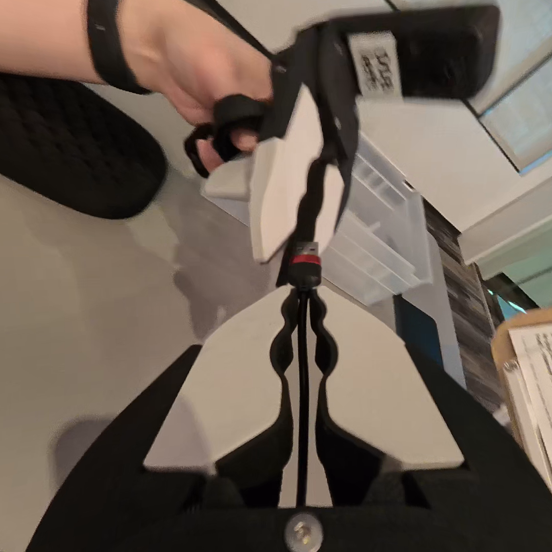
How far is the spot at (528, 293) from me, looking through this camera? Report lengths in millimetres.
Roughly 3778 mm.

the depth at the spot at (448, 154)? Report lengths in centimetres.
Roughly 279.7 cm.

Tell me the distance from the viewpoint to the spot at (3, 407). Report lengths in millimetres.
Roughly 201 mm.

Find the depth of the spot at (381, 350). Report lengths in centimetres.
Roughly 8.9 cm.

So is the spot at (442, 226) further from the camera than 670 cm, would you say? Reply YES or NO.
NO.

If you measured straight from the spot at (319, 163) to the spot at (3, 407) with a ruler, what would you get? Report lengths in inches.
Roughly 9.3 in.

